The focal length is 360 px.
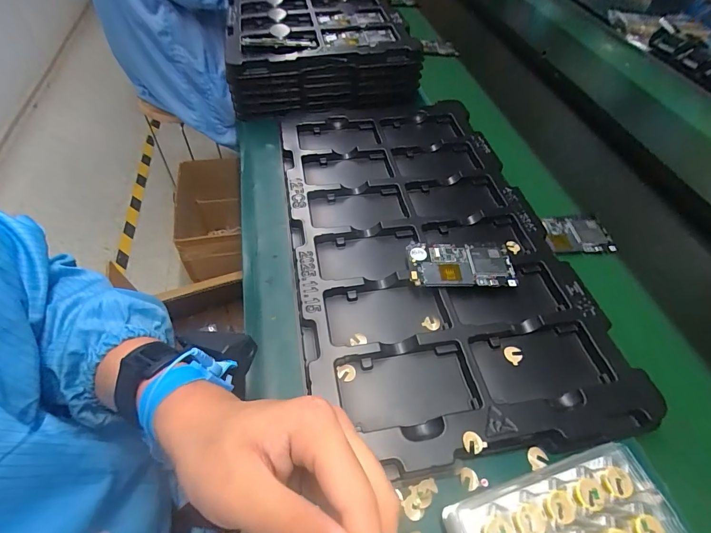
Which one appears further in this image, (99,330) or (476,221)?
(476,221)

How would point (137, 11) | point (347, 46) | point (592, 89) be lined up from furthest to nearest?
point (592, 89) → point (137, 11) → point (347, 46)

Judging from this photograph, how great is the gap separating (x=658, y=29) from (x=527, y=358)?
1097 mm

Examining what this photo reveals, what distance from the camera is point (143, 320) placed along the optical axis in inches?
12.18

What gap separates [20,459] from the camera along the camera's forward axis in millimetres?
191

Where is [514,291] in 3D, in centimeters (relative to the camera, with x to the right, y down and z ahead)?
(18.4, 2.9, 41.7)

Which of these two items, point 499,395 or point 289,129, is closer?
point 499,395

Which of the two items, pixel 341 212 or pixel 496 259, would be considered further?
pixel 341 212

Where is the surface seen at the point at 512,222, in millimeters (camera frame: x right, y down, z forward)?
(214, -61, 490)

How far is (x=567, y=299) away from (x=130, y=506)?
1.526 ft

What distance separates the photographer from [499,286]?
16.41 inches

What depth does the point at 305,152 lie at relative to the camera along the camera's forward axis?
558 millimetres

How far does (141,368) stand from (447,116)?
605 mm

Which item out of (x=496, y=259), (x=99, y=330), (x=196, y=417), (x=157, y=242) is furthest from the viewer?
(x=157, y=242)

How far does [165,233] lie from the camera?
65.74 inches

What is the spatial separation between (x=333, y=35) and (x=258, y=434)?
70.1cm

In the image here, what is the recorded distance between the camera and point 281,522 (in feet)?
0.537

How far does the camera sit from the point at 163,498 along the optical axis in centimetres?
32.0

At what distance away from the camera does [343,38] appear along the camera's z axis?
0.652 meters

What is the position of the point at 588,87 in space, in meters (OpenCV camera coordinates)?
(0.767, -0.588, 1.184)

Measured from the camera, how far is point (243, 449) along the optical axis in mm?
184

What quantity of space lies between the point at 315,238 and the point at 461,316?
0.199m

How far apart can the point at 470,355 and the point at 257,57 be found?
55.9 cm
